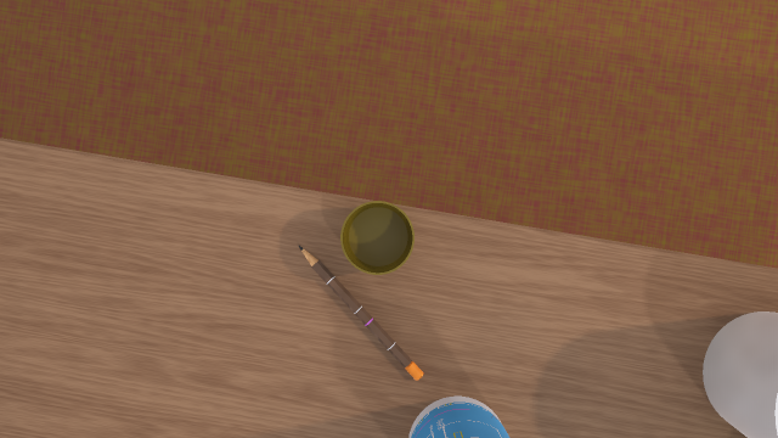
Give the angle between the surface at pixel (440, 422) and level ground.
~90 deg
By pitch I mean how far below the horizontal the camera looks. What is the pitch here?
~90 deg
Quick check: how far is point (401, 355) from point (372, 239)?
~8.0 centimetres
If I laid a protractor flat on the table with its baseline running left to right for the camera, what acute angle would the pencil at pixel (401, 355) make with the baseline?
~47 deg
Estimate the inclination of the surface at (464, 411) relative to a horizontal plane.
~90 deg
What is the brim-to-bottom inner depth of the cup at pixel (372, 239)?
~3.0 centimetres
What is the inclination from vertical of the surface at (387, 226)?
~90 deg
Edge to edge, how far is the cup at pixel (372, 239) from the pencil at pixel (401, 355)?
~1.9 centimetres
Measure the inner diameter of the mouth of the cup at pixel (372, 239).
~4.4 centimetres
